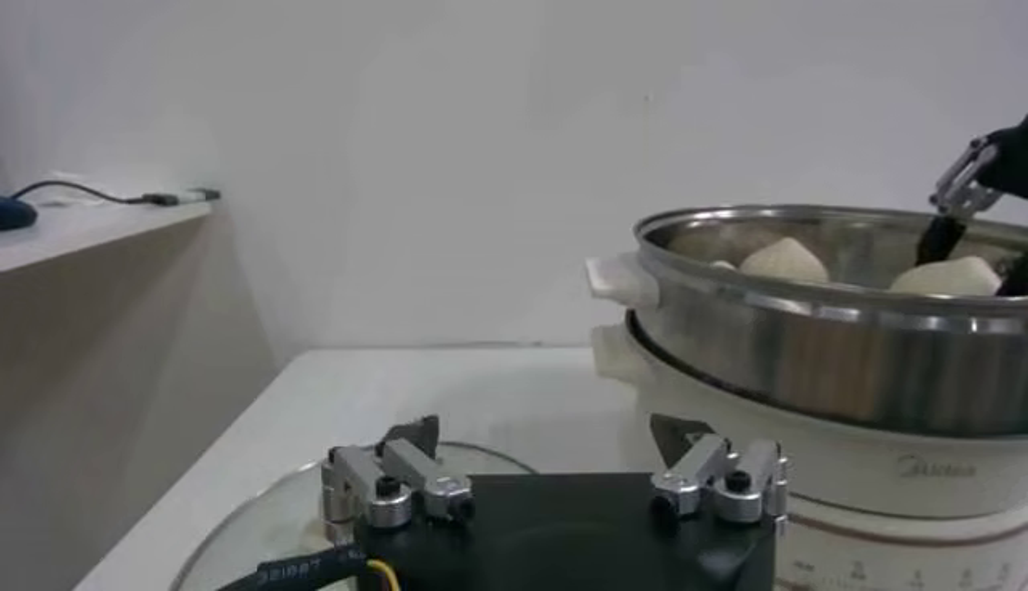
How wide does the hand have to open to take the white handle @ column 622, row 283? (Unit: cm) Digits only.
4.3
